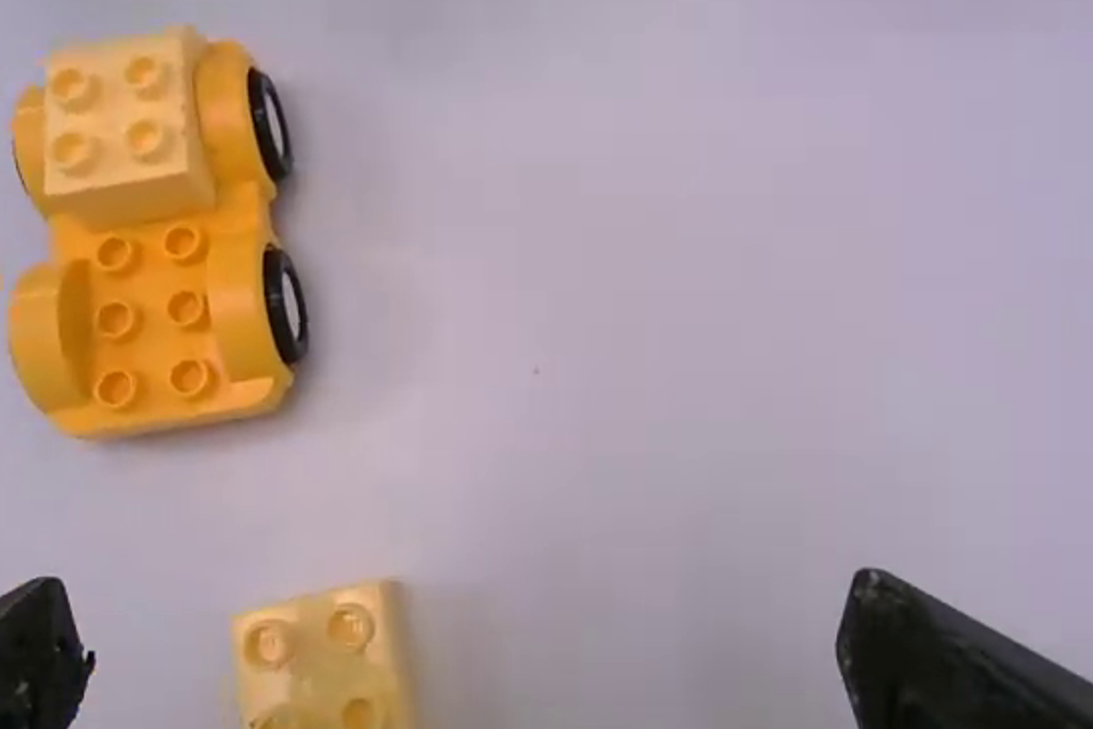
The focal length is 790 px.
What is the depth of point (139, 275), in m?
0.176
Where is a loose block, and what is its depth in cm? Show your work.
Position in the image: (329, 705)
Edges: (241, 713), (416, 689)
Size in the image = √((416 - 241)² + (713 - 689)²) = 177 px
Real size ≈ 3.4 cm
Distance from the camera = focal length · real size / size in the image = 790 · 3.4 / 177 = 15.2 cm
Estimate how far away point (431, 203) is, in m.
0.202
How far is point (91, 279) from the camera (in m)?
0.176
